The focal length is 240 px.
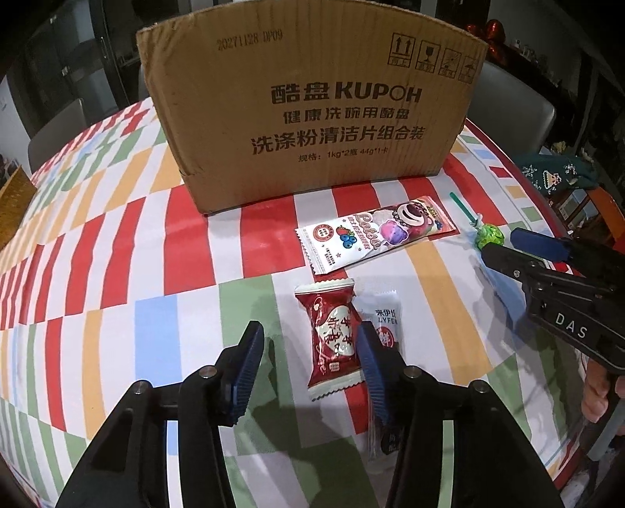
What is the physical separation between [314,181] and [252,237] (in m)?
0.065

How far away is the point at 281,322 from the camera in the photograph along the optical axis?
141 mm

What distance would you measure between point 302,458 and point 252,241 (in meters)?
0.146

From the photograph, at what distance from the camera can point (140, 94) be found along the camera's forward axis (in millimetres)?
429

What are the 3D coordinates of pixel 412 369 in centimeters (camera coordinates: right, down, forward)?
(3.7, 3.7, 7.6)

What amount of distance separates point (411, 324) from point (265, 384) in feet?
0.317

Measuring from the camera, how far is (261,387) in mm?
122

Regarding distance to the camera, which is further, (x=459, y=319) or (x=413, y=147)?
(x=413, y=147)

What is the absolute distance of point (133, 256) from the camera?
163 mm

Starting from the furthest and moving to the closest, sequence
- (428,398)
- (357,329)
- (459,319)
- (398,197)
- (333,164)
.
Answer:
(398,197) → (333,164) → (459,319) → (357,329) → (428,398)

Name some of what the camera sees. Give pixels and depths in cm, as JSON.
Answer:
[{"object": "white sachet", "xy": [385, 313], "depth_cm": 13.0}, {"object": "long white wrapper", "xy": [377, 237], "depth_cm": 16.0}, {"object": "red candy packet", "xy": [333, 341], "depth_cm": 11.7}]

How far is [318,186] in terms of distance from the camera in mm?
188

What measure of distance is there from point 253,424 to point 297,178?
0.168 meters

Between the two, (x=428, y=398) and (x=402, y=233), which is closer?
(x=428, y=398)

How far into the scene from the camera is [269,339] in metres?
0.136

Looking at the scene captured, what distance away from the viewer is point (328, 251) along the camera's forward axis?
15.6 centimetres

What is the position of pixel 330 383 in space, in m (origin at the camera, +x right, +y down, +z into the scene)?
(0.011, 0.061, 0.115)

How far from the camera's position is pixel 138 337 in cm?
13.2
